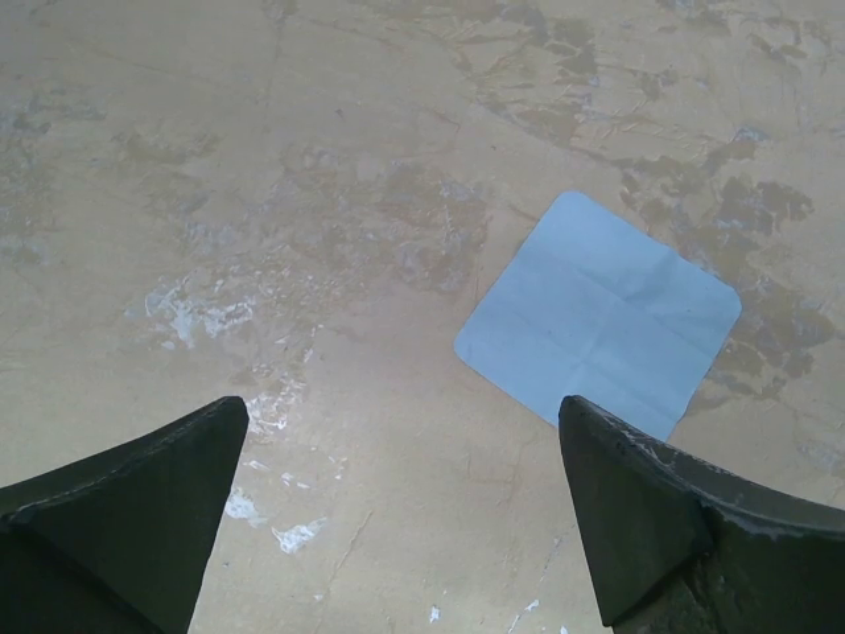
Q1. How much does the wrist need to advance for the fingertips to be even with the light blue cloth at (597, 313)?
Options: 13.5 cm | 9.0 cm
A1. 13.5 cm

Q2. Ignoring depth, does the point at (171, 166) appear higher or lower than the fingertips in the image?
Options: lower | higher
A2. higher

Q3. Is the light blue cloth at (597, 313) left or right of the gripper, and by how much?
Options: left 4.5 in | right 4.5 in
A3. right 4.5 in

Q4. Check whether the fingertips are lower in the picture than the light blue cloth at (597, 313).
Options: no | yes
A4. yes

